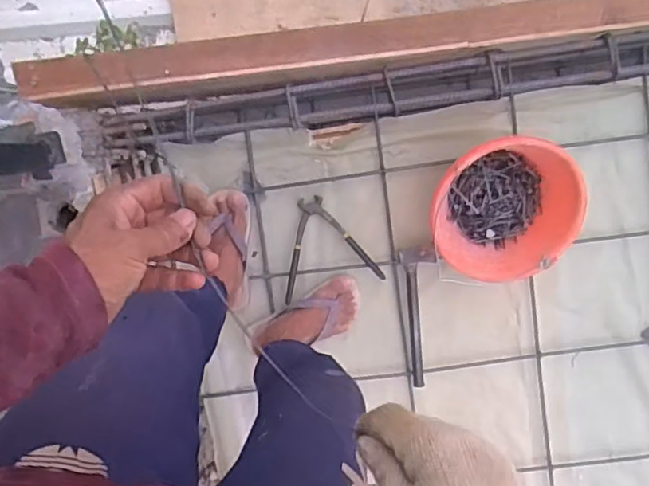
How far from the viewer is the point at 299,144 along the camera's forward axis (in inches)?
43.49

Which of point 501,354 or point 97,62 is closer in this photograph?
point 97,62

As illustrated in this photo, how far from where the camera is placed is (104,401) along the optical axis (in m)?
0.524

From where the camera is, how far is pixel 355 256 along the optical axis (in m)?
1.149

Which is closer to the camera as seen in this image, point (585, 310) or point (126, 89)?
point (126, 89)

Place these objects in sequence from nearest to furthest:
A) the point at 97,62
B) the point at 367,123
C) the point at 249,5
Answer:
the point at 97,62
the point at 367,123
the point at 249,5

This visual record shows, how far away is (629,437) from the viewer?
118.4cm

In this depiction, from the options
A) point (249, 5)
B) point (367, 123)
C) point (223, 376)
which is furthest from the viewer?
point (249, 5)

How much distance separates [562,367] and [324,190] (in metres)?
0.600

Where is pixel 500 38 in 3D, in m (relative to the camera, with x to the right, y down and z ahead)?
(0.292, -0.340, 0.970)

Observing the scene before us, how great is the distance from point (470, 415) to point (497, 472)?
87.2cm

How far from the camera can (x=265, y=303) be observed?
1.164m

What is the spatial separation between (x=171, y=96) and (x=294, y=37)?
0.230 meters

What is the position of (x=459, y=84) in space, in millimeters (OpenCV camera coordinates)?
(250, -295, 1080)

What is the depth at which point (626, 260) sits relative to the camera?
1131 millimetres

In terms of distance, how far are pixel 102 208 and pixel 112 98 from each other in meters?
0.662

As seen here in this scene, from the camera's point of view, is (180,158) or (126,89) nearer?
(126,89)

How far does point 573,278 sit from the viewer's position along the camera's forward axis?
1138 millimetres

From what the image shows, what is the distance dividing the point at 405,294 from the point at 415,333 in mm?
81

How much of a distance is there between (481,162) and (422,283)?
0.253 metres

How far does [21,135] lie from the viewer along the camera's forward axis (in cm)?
87.7

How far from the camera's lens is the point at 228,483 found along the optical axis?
59.8 cm

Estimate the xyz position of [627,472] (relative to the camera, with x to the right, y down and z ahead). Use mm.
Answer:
(629, 475, 1209)
